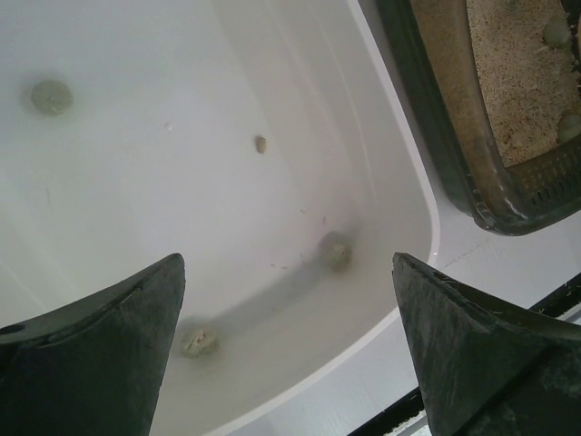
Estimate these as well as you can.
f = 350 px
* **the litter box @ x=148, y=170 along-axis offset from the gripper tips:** 15.5 cm
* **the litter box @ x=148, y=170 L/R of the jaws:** left
